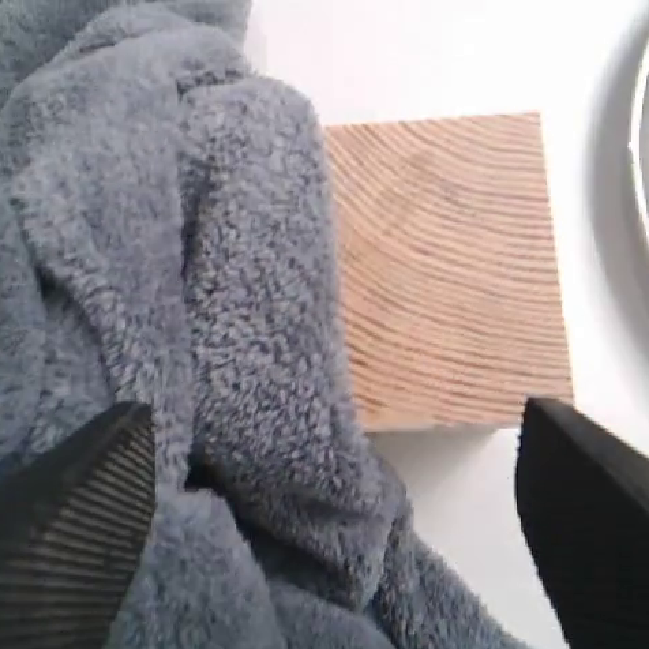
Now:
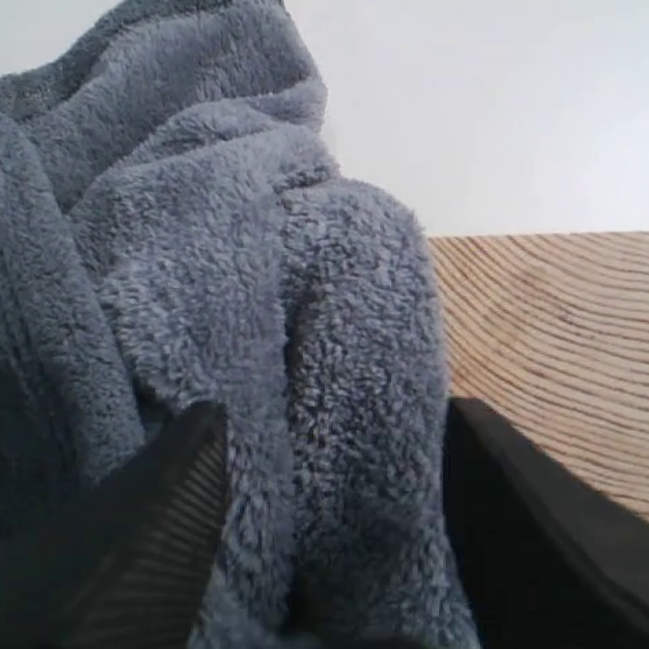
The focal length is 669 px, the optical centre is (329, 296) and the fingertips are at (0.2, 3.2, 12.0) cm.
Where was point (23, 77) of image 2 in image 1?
out of view
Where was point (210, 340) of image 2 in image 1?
[103, 221]
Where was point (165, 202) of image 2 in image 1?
[74, 101]
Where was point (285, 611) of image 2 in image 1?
[185, 469]
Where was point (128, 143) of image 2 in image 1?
[51, 53]
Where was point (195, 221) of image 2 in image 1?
[96, 113]
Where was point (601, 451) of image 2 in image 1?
[477, 319]
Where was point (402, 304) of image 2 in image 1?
[292, 188]
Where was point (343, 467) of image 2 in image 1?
[234, 340]
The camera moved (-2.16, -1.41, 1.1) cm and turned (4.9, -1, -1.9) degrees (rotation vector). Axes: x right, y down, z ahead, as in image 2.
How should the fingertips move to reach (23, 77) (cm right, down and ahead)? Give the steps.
In image 1: out of view, so can't triangulate
Depth by eye ~ 24.4 cm
Right of the camera ~ -11.0 cm
Down from the camera ~ -7.9 cm
From the fingertips = (right, down, depth) - fingertips = (-11.0, -7.9, 24.4) - (0.2, 3.2, 12.0) = (-11.2, -11.1, 12.4) cm
If I closed now, would that point be between the fingertips? no
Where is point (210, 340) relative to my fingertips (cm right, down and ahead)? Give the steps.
In image 1: (103, 221)
Lens distortion: small
With the camera's turn undone = (103, 221) rotated by (-4.9, 1, 1.9) degrees = (119, 272)
Shift in x = 119 - 210 = -91 px
Pixels from centre = 119 - 329 = -210 px
Depth = (focal length * move right - pixels from centre * move ahead) / shift = (669 * (-2.16) - (-210) * 1.1) / (-91) = (-1445.04 - (-231)) / (-91) = -1214.04 / (-91) = 13.3 cm
Right of the camera = (x - centre x) * depth / focal length = (210 - 329) * 13.3 / 669 = -2.4 cm
Down from the camera = (y - centre y) * depth / focal length = (340 - 296) * 13.3 / 669 = 0.9 cm
From the fingertips = (right, down, depth) - fingertips = (-2.4, 0.9, 13.3) - (0.2, 3.2, 12.0) = (-2.6, -2.3, 1.3) cm
If I closed now, would that point be between the fingertips? no
